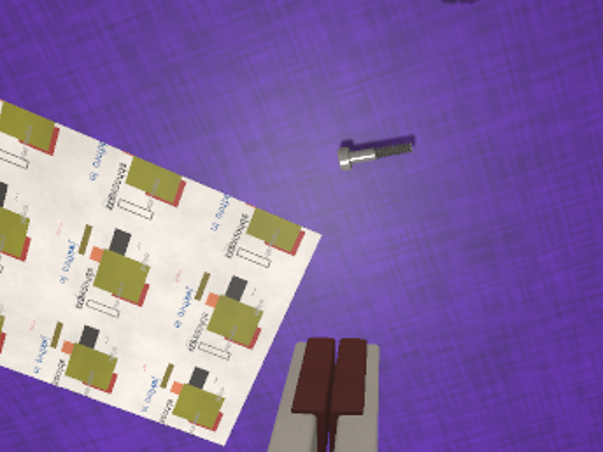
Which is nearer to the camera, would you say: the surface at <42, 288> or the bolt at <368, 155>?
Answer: The bolt at <368, 155>
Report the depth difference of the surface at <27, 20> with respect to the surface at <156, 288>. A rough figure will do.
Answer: -6 centimeters
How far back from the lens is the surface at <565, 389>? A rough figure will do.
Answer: 39 centimeters
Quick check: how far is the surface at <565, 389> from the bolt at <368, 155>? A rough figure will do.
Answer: 25 centimeters
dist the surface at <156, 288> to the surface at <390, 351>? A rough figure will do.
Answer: 18 centimeters
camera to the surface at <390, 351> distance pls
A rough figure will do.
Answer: 40 centimeters
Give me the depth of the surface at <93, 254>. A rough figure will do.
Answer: 41 centimeters
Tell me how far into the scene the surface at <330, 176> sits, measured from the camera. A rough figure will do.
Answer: 35 centimeters
